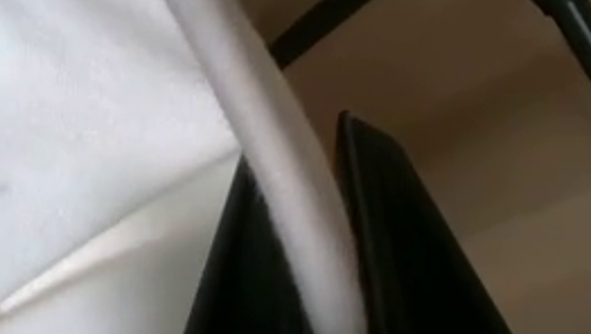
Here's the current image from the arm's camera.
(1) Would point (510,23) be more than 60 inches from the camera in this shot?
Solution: no
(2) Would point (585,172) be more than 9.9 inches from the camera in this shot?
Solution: yes
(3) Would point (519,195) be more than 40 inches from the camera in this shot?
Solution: no
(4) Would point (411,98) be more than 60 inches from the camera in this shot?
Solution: no
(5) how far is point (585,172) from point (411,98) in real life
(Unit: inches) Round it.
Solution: approx. 7 inches
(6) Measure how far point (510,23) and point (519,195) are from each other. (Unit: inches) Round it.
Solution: approx. 6 inches
